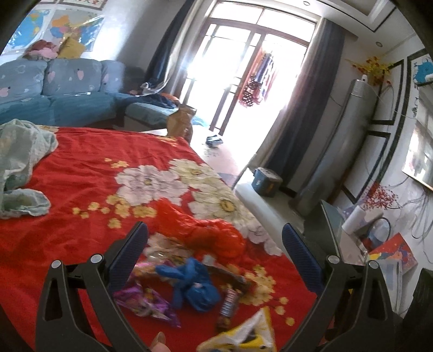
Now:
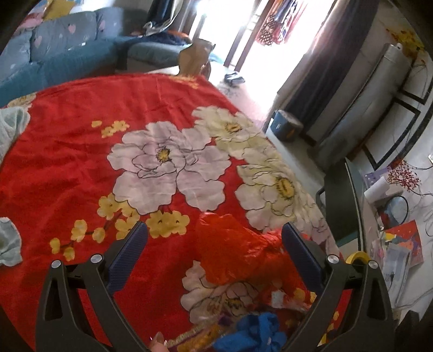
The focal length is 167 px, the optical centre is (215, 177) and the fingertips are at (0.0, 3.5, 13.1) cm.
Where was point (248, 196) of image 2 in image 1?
[197, 207]
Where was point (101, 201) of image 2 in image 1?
[109, 196]
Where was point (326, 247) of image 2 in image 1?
[264, 246]
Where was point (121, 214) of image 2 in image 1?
[119, 202]
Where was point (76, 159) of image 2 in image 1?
[95, 175]
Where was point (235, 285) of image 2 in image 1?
[181, 250]
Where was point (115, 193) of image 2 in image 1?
[117, 194]
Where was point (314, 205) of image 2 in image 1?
[253, 218]
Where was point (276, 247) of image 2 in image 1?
[204, 224]
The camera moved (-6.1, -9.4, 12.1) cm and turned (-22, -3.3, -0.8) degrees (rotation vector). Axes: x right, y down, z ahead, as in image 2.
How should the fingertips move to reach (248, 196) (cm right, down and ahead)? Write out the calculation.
Same point in image 1: (197, 207)
Lens distortion: small
Without the rotation = (197, 207) rotated by (22, 3.3, 0.8) degrees = (207, 142)
Shift in y = 142 - 196 = -54 px
Pixels from centre = 142 - 177 = -35 px
Depth = (focal length * move down - pixels from centre * move ahead) / shift = (167 * (-9.4) - (-35) * 12.1) / (-54) = (-1569.8 - (-423.5)) / (-54) = -1146.3 / (-54) = 21.2 cm
Right of the camera = (x - centre x) * depth / focal length = (248 - 215) * 21.2 / 167 = 4.2 cm
Down from the camera = (y - centre y) * depth / focal length = (196 - 177) * 21.2 / 167 = 2.4 cm
Offset = (right, down, depth) - fingertips = (4.2, 2.4, 21.2) - (0.0, 3.5, 13.1) = (4.2, -1.1, 8.1) cm
Is that point where the fingertips would close? no
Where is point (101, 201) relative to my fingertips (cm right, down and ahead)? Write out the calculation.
Same point in image 1: (109, 196)
Lens distortion: large, but it has little effect on this depth
Without the rotation = (109, 196) rotated by (22, 3.3, 0.8) degrees = (119, 130)
Shift in y = 130 - 201 = -71 px
Pixels from centre = 130 - 177 = -47 px
Depth = (focal length * move down - pixels from centre * move ahead) / shift = (167 * (-9.4) - (-47) * 12.1) / (-71) = (-1569.8 - (-568.7)) / (-71) = -1001.1 / (-71) = 14.1 cm
Right of the camera: about -11.7 cm
Down from the camera: about 2.5 cm
Offset = (right, down, depth) - fingertips = (-11.7, 2.5, 14.1) - (0.0, 3.5, 13.1) = (-11.7, -1.0, 1.0) cm
Is that point where the fingertips would close? no
